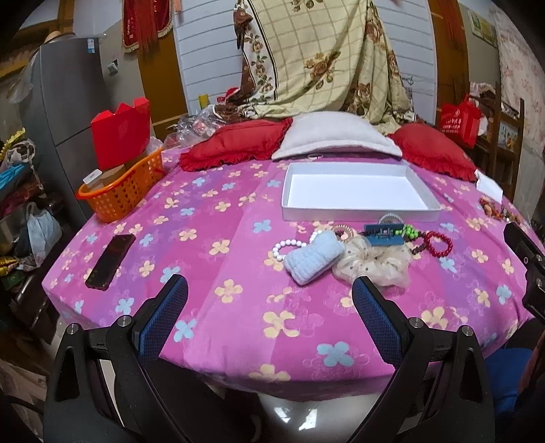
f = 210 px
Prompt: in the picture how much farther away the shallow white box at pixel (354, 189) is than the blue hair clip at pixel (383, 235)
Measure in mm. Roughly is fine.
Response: 172 mm

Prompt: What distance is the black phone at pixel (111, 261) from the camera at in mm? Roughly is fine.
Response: 354 mm

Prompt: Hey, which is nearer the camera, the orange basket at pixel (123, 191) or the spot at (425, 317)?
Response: the spot at (425, 317)

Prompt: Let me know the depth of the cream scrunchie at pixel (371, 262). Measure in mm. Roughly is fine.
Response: 248 mm

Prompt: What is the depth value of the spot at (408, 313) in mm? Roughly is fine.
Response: 217 mm

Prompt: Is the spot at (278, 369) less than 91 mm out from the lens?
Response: nope

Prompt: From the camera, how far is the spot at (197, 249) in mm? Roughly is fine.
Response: 370 mm

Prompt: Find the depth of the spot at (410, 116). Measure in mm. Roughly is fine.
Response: 950 mm

